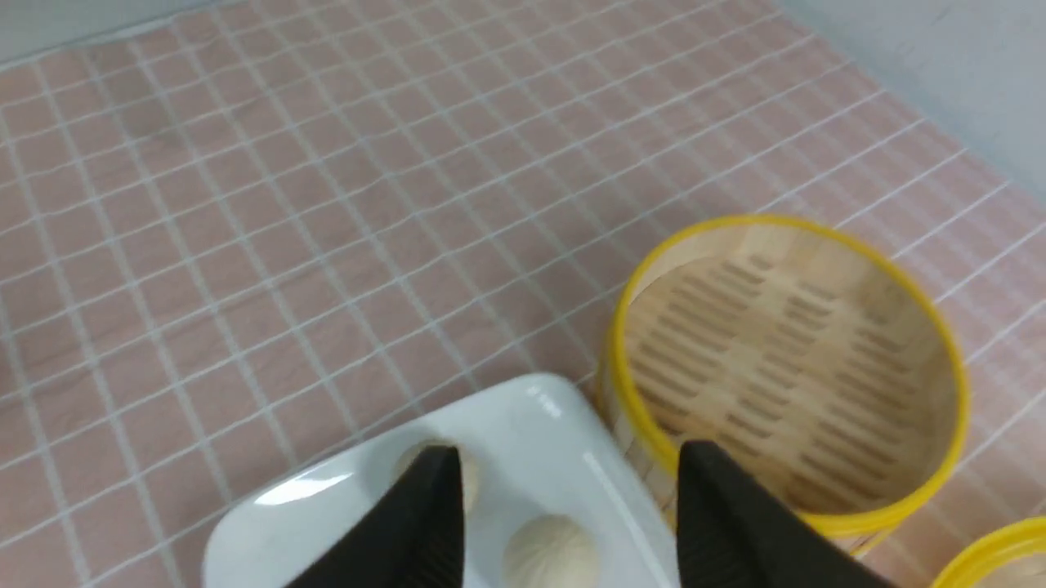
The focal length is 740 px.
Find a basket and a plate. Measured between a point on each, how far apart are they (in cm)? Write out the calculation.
Basket: at (784, 359), depth ≈ 52.4 cm
Plate: at (506, 417), depth ≈ 49.8 cm
Offset across the image ≈ 19.8 cm
Depth offset = 52.4 - 49.8 = 2.6 cm
Total distance = sqrt(offset across the image^2 + depth offset^2) = sqrt(19.8^2 + 2.6^2) = 20.0 cm
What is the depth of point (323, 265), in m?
0.587
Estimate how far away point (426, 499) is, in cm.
9.6
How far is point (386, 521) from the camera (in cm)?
9.0
